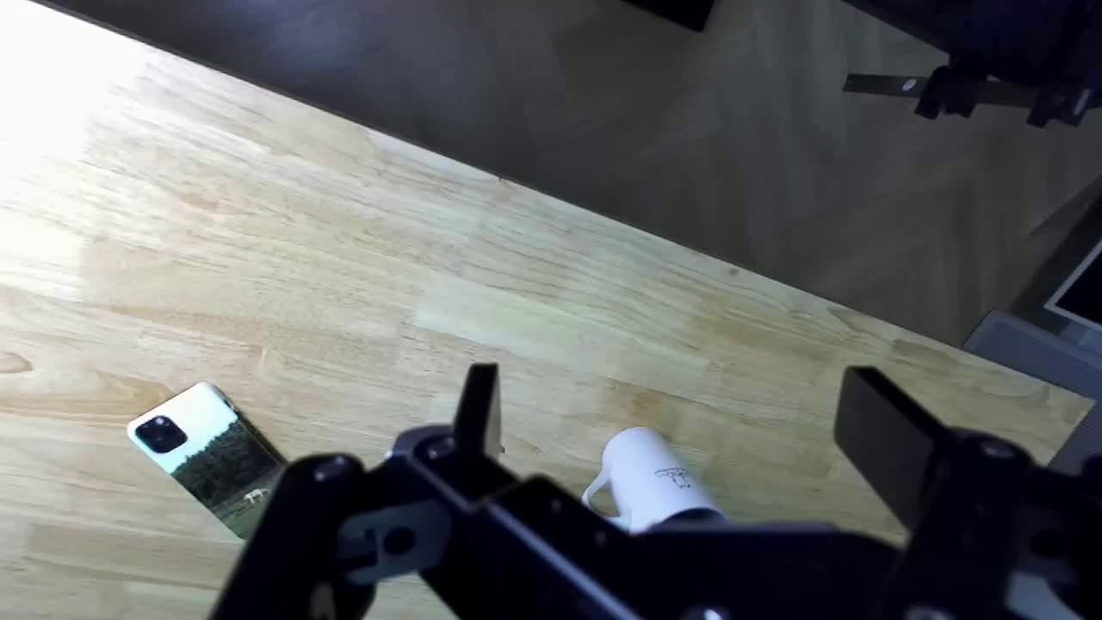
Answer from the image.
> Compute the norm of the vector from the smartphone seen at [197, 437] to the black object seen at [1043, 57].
736mm
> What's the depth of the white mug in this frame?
538mm
